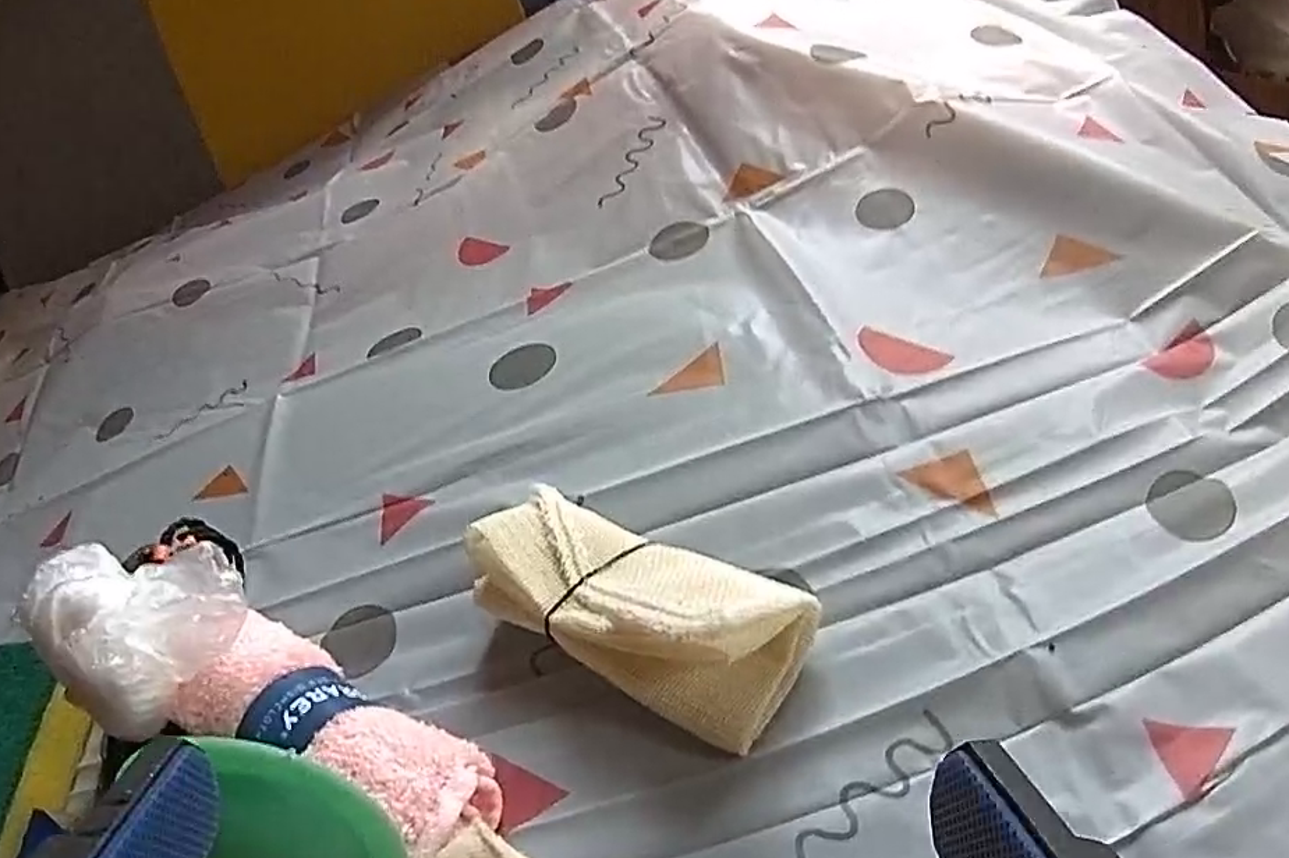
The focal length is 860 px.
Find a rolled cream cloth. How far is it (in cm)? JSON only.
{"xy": [645, 617], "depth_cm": 22.2}
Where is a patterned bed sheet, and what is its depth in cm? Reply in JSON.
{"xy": [1068, 412], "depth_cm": 25.5}
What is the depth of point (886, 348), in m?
0.303
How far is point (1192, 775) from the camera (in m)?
0.166
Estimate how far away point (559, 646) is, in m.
0.264
